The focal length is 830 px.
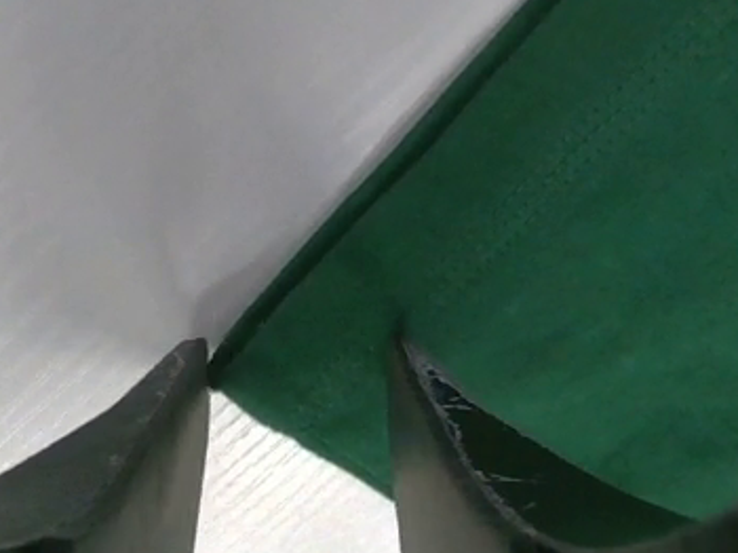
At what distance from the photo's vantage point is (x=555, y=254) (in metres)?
0.15

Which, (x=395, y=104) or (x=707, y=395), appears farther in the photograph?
(x=707, y=395)

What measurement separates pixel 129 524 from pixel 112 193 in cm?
6.6

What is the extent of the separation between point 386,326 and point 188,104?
0.05 meters

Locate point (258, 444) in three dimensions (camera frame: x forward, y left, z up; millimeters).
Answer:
(154, 21, -32)

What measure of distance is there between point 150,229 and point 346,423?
0.175ft

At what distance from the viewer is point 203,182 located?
0.429ft

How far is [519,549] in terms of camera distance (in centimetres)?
6.1

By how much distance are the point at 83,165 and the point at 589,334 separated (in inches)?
3.77

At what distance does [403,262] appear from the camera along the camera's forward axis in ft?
0.47

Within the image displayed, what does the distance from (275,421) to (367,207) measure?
0.04m

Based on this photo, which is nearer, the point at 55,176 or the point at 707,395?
the point at 55,176

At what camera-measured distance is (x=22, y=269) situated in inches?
5.23

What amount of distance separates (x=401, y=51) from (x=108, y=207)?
54 mm

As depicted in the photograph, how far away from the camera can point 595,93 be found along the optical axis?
13.5 cm

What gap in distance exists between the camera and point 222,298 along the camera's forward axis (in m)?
0.14

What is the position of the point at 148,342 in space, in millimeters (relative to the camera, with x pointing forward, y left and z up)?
(142, 39, -12)

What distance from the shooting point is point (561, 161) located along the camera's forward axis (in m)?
0.14

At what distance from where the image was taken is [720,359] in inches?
6.32

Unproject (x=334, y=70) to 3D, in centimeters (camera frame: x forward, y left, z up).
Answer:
(12.6, 0.6, 3.2)
